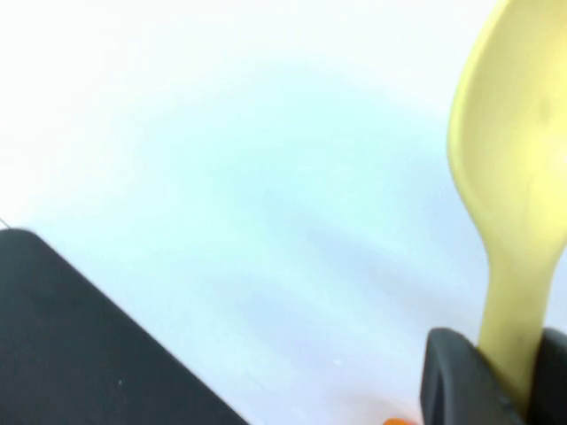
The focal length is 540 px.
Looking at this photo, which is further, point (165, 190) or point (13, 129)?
point (13, 129)

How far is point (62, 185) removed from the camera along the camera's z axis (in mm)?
497

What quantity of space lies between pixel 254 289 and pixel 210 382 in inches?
4.00

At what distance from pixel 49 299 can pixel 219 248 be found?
19.6cm

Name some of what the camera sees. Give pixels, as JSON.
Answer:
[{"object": "yellow spoon", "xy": [514, 167]}]

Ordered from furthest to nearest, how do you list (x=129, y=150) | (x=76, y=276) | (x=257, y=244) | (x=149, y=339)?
(x=76, y=276) → (x=149, y=339) → (x=129, y=150) → (x=257, y=244)

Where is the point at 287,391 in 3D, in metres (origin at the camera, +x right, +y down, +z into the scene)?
(0.004, 0.132, 0.426)

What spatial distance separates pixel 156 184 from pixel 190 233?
0.151 ft

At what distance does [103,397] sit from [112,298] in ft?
0.356

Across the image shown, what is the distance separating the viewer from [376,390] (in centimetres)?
37.1

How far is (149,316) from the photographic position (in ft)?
1.612

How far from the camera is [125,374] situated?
0.445m

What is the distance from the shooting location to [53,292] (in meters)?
0.506

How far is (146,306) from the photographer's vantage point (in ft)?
1.629

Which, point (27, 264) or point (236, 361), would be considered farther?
point (27, 264)

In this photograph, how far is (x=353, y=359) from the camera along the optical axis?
0.374 metres

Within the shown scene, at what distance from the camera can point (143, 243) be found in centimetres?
46.2

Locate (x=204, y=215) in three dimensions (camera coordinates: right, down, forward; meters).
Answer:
(-0.058, -0.006, 0.402)
